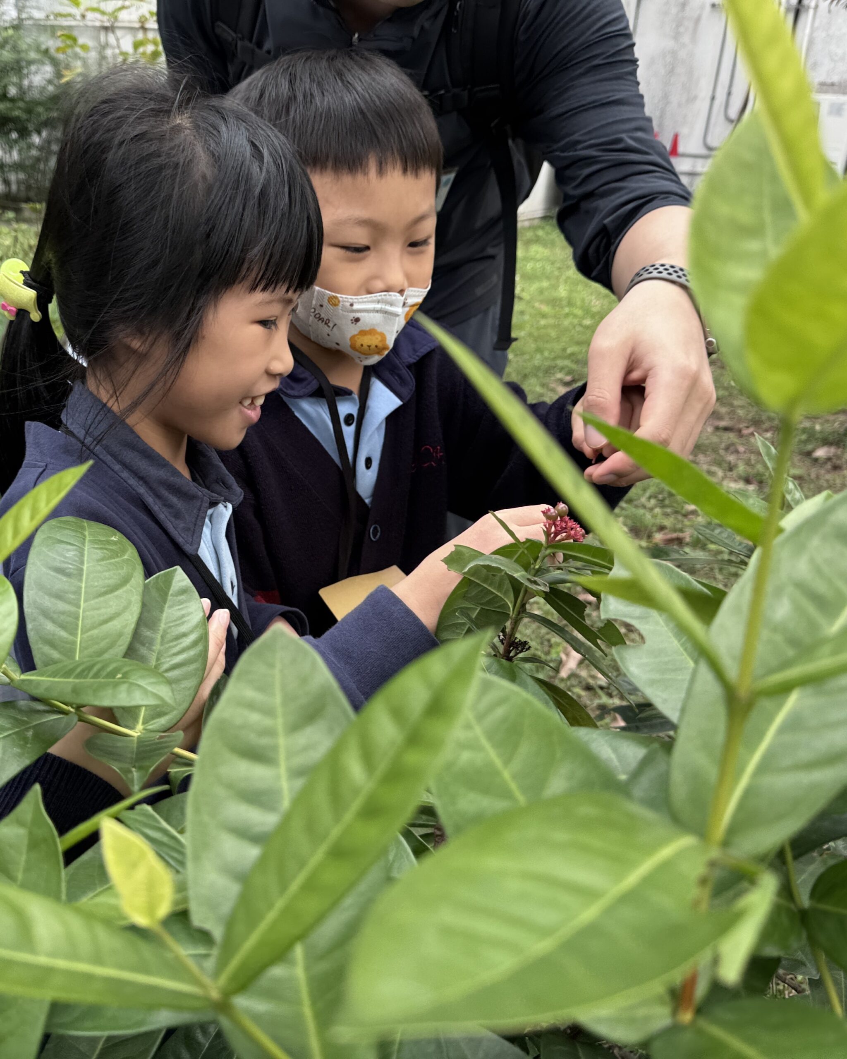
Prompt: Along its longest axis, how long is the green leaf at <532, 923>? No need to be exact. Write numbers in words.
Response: Six inches

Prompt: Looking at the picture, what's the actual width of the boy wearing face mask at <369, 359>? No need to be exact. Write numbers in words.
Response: Twelve inches

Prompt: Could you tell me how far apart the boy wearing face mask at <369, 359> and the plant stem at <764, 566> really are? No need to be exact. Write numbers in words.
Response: Thirty-one inches

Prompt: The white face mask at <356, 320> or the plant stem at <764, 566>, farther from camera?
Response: The white face mask

